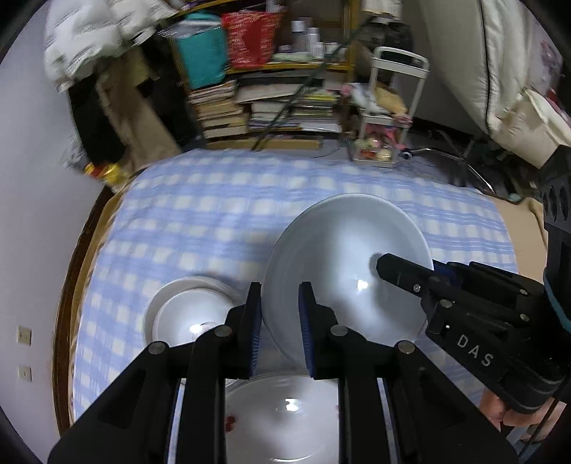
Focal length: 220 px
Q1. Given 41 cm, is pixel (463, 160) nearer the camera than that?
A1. No

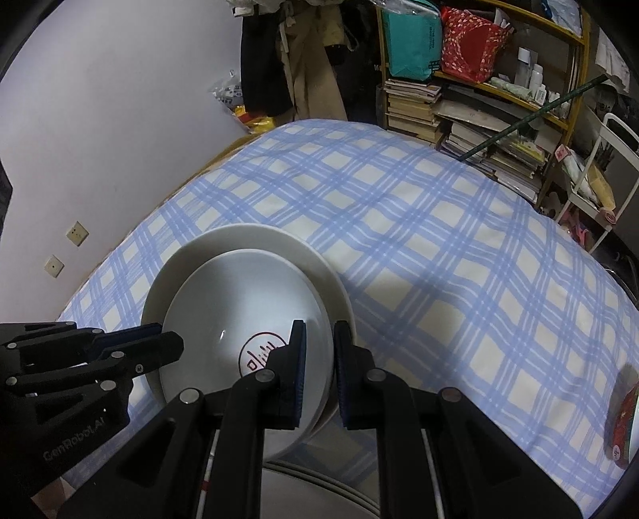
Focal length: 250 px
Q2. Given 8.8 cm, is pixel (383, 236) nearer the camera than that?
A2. No

